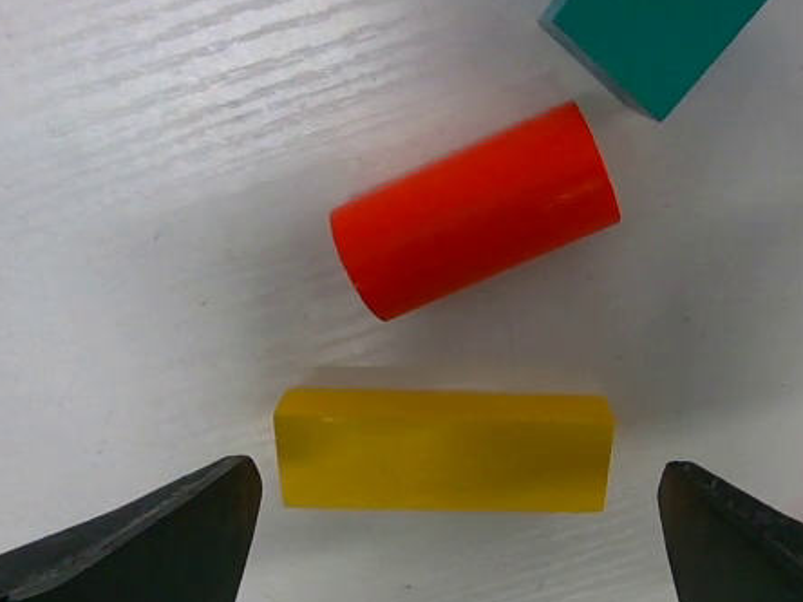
> Tell me if the yellow block at (357,449) is on the right or left side of the gripper as shown in the photo.
left
> Across the image, toward the yellow block at (357,449), which way does the red cylinder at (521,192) need to go? Left or right?
left
> Which horizontal direction does the yellow block at (357,449) take toward the teal cube at (646,15) in this image, right or left?
right
> Up or down in the image: which way must the yellow block at (357,449) move to reach the red cylinder?
up
> Starting at the teal cube at (646,15) in the picture, would you move down or up to reach the red cylinder?
down
